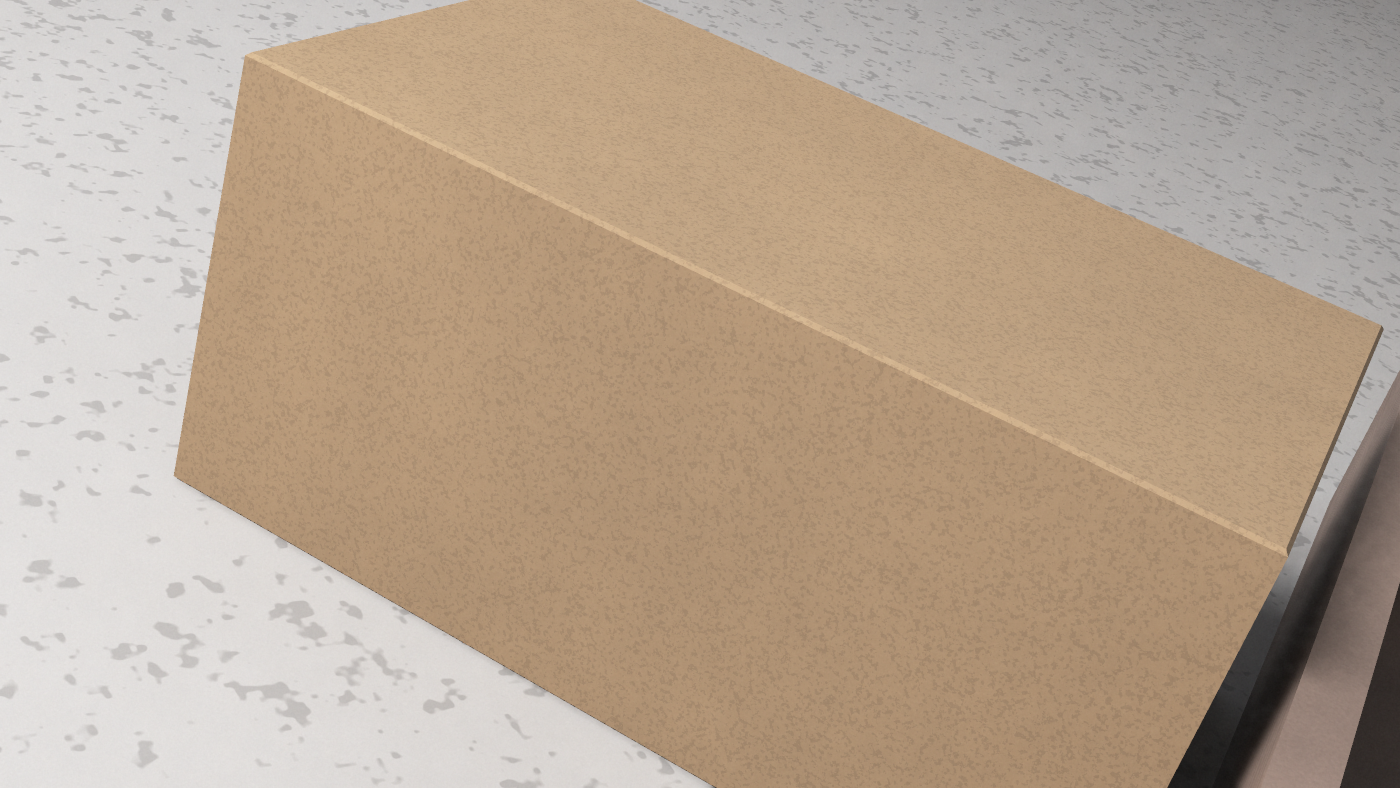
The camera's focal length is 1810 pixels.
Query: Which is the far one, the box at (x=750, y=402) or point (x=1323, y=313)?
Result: point (x=1323, y=313)
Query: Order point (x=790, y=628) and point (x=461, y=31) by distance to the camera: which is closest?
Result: point (x=790, y=628)
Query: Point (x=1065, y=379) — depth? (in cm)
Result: 31.4
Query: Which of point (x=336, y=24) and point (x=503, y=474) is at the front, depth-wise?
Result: point (x=503, y=474)
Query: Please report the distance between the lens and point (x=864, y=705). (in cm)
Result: 32.5
